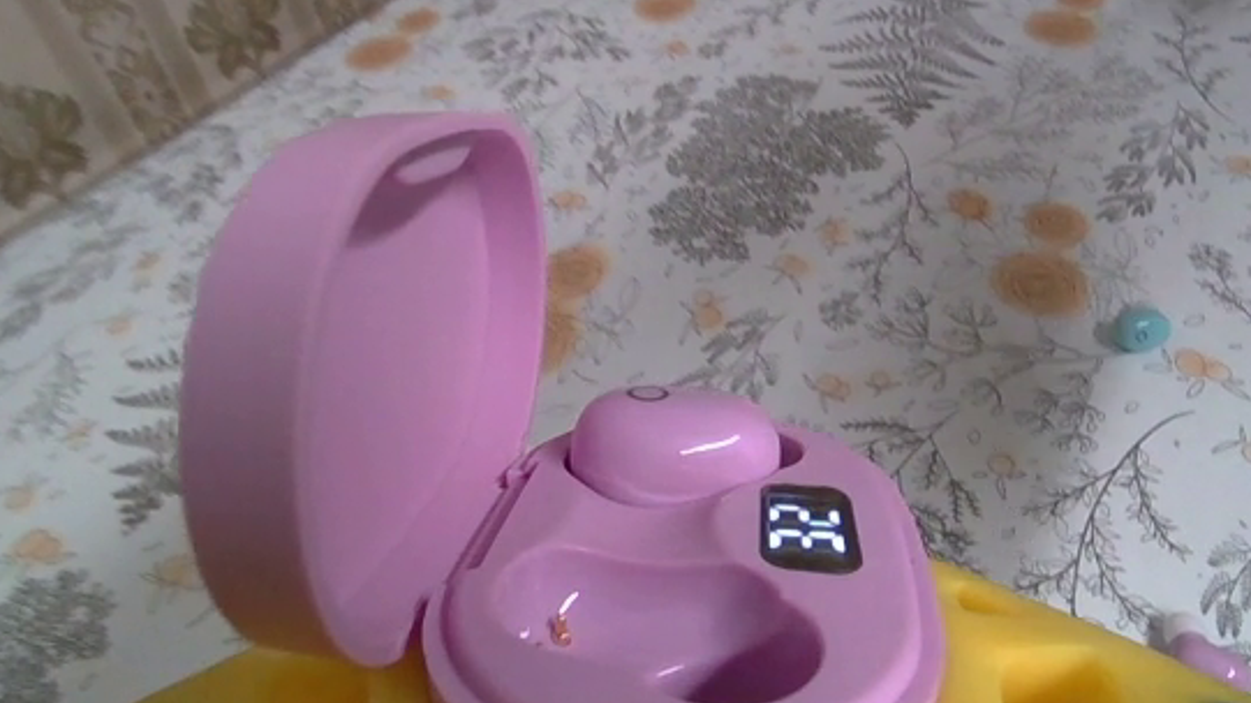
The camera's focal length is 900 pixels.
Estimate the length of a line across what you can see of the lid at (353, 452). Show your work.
Actual size ≈ 3.7 cm
Edges: (335, 652), (384, 116)
Size in pixels = √((384 − 335)² + (652 − 116)²) = 538 px
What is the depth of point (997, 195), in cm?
42.5
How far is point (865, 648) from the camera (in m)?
0.063
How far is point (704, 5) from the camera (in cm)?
57.0
